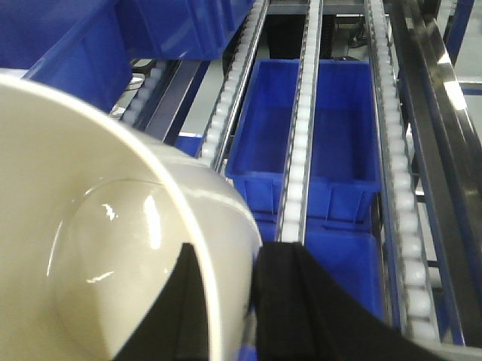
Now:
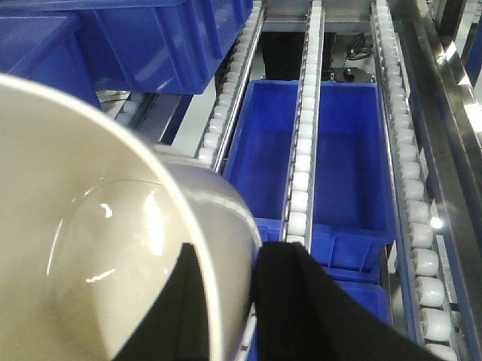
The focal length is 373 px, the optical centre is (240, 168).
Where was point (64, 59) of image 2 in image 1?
[106, 27]
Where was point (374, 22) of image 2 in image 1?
[367, 3]
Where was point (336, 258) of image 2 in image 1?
[332, 211]
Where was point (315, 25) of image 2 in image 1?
[315, 5]
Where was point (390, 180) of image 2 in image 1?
[376, 128]
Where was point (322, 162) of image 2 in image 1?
[321, 133]
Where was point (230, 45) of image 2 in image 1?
[241, 21]
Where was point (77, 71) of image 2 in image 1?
[116, 39]
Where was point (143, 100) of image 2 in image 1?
[166, 68]
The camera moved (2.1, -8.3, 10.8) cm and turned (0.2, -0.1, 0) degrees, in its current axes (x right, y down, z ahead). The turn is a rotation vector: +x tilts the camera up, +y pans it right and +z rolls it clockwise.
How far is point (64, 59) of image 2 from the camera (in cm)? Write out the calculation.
Match in image 1: (106, 27)
Lens distortion: small
Without the rotation = (106, 27) rotated by (-0.2, 0.1, 0) degrees = (107, 29)
Shift in x = 107 - 64 = 43 px
Pixels from centre = 107 - 240 = -133 px
Depth = (focal length * move right - pixels from centre * move ahead) / shift = (373 * 2.1 - (-133) * 10.8) / 43 = (783.3 - (-1436.4)) / 43 = 2219.7 / 43 = 51.6 cm
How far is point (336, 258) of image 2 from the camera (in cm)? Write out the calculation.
Match in image 1: (332, 211)
Lens distortion: small
Without the rotation = (332, 211) rotated by (-0.2, 0.1, 0) degrees = (333, 212)
Shift in y = 212 - 258 = -46 px
Pixels from centre = 212 - 168 = 44 px
Depth = (focal length * move down - pixels from centre * move ahead) / shift = (373 * (-8.3) - 44 * 10.8) / (-46) = (-3095.9 - 475.2) / (-46) = -3571.1 / (-46) = 77.6 cm
